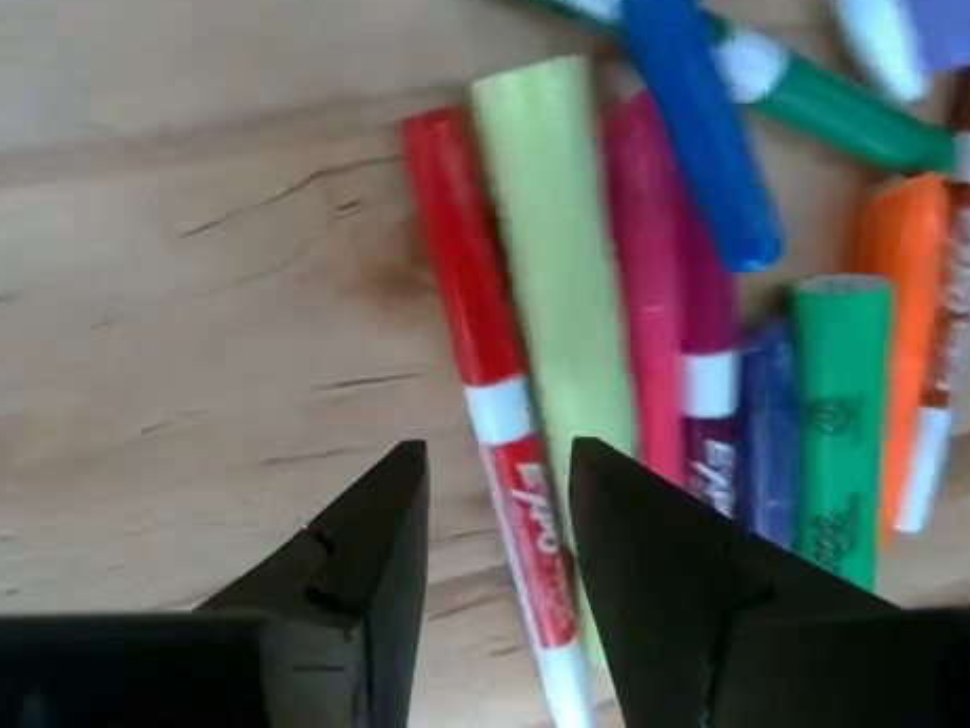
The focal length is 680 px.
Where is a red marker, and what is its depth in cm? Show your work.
Pixel: (477, 370)
Opposite edges: (473, 428), (535, 413)
Size in the image = √((535 - 473)² + (428 - 413)²) = 64 px
Real size ≈ 1.2 cm
Depth = focal length × real size / size in the image = 680 × 1.2 / 64 = 12.8 cm
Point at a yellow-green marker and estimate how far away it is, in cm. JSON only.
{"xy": [555, 243], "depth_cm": 11.4}
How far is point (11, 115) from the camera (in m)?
0.10
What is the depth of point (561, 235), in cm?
11.4
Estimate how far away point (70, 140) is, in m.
0.10
